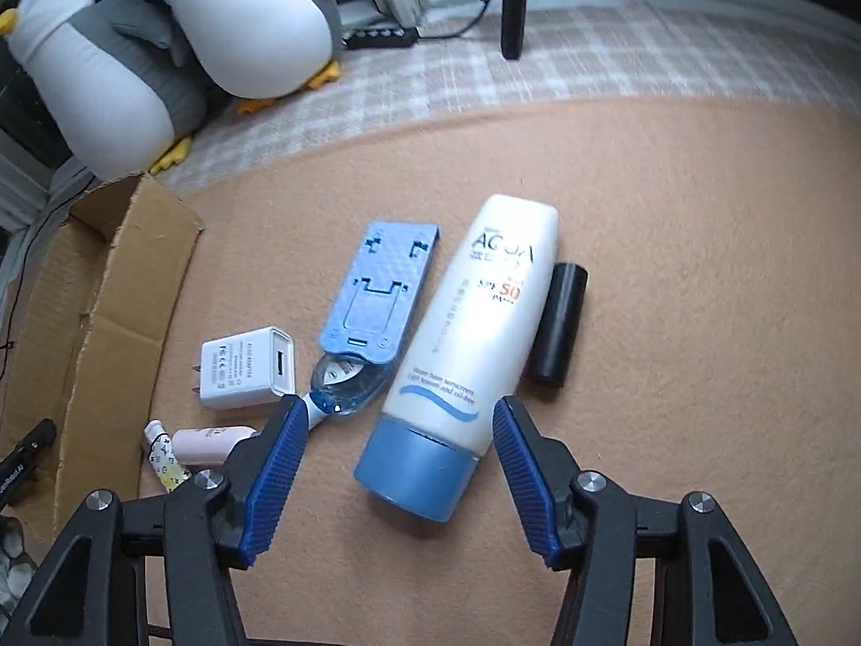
- In the photo, is the black cylinder right or left of the blue folding stand at (378, 292)?
- Right
- Compared with 0.03 m, is the white sunscreen tube at (460, 330) wider?
- Yes
- Horizontal direction for moving the blue folding stand at (378, 292) to the small patterned tube at (163, 455)? (left/right)
- Left
- Please state how far the pink bottle at (211, 442) has to travel left/right, up/down and forward/back, in directions relative to the camera, to get to the box at (128, 317). In m, please.
- 0.071 m left, 0.061 m up, 0.026 m forward
- Imagine sliding the white sunscreen tube at (460, 330) to where the blue folding stand at (378, 292) is: how far left/right, up/down and forward/back does it go, by the camera's axes? In m, please.
- 0.033 m left, 0.015 m up, 0.031 m forward
- Which direction on screen, down or up, brings the box at (128, 317) to the small patterned tube at (163, 455)?
- Down
